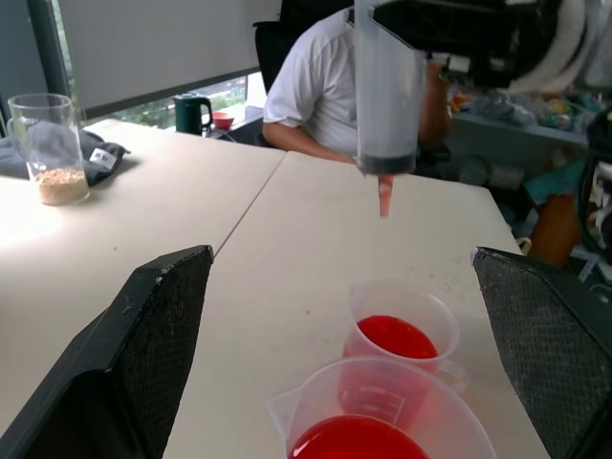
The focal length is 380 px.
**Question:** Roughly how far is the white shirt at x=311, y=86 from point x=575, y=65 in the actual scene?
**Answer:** Roughly 31.8 inches.

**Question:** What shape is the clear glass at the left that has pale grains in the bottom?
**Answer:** It is a tall, roughly cylindrical glass with an open round top.

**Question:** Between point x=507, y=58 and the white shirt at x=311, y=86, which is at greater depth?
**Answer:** The white shirt at x=311, y=86.

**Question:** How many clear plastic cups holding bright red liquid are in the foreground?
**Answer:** Two cups

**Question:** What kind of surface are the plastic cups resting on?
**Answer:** A white tabletop

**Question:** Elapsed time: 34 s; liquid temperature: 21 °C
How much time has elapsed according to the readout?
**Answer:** The elapsed time is 34 seconds.

